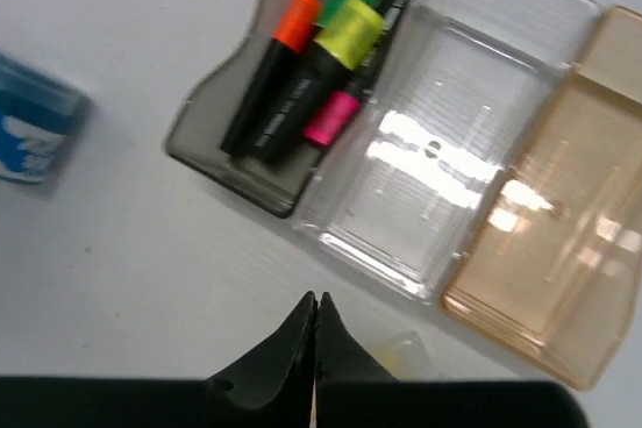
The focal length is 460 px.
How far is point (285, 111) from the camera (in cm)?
26.5
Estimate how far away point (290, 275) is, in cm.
29.5
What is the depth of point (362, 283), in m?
0.287
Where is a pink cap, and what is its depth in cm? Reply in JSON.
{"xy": [325, 122], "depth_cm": 27.1}
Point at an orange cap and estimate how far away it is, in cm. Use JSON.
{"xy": [293, 33], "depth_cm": 26.5}
